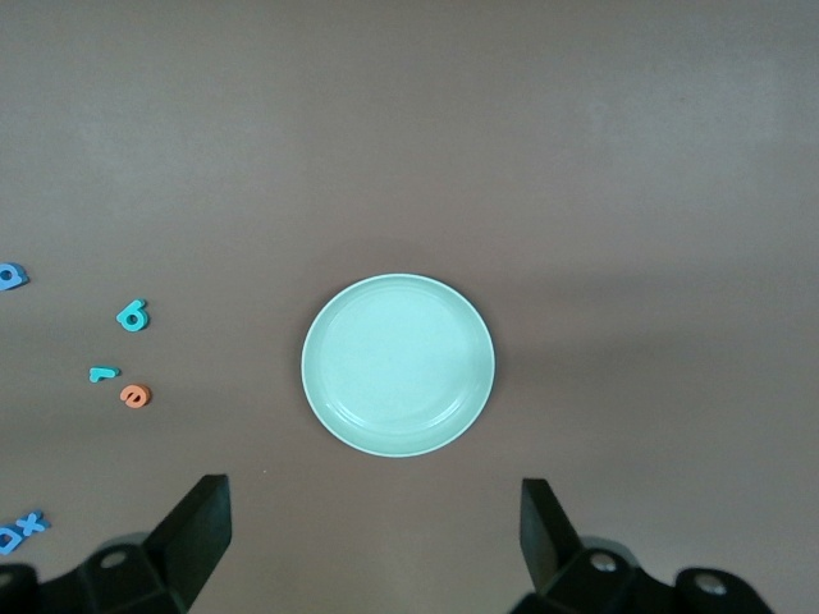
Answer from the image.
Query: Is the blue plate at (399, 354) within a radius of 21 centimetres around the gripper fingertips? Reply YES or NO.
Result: NO
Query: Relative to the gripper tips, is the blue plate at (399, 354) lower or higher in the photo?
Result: higher
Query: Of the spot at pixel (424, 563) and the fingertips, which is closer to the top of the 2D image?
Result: the fingertips
